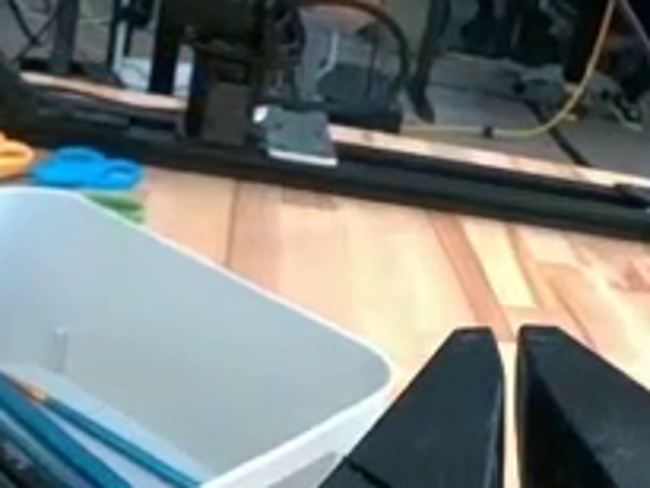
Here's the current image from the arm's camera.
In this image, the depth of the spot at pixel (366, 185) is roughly 29.7 inches.
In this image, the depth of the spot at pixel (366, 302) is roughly 23.3 inches.
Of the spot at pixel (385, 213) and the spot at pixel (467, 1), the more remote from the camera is the spot at pixel (467, 1).
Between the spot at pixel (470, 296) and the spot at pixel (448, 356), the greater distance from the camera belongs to the spot at pixel (470, 296).
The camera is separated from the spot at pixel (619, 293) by 26.5 inches.
